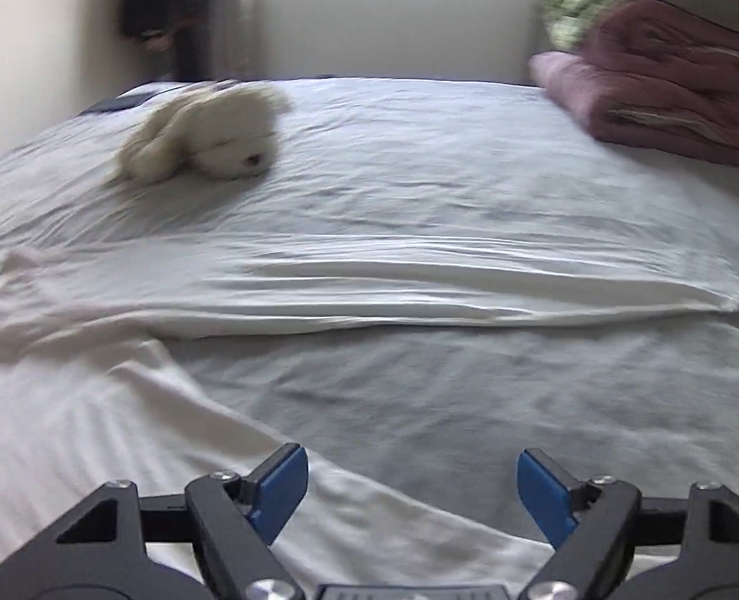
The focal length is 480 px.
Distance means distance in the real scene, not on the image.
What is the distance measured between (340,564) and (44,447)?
0.576ft

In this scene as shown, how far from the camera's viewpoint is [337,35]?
2.248 metres

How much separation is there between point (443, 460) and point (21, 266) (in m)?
0.440

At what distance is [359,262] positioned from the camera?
359 mm

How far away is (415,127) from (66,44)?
2.010 m

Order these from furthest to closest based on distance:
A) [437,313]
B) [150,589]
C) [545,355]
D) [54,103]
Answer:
[54,103], [437,313], [545,355], [150,589]

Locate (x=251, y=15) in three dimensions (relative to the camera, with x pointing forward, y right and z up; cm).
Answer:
(219.6, -65.3, 152.0)

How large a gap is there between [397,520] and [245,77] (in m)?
2.586

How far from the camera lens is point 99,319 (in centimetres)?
30.0

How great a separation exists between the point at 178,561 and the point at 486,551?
0.118m

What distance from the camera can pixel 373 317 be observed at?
0.307 metres

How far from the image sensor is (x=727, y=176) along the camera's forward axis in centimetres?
62.3

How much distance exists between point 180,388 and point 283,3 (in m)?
2.585

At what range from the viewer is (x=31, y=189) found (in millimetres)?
645

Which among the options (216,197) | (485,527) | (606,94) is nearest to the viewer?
(485,527)

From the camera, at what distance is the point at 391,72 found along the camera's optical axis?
2.289 meters

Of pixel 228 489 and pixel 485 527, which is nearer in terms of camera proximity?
pixel 228 489

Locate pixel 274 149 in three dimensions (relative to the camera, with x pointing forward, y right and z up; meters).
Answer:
(0.587, -0.122, 0.192)

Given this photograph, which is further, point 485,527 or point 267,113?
point 267,113

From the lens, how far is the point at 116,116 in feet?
3.980

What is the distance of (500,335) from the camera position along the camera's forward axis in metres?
0.288

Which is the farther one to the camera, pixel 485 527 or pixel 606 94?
pixel 606 94

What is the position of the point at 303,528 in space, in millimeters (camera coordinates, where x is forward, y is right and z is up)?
(178, -28, -92)
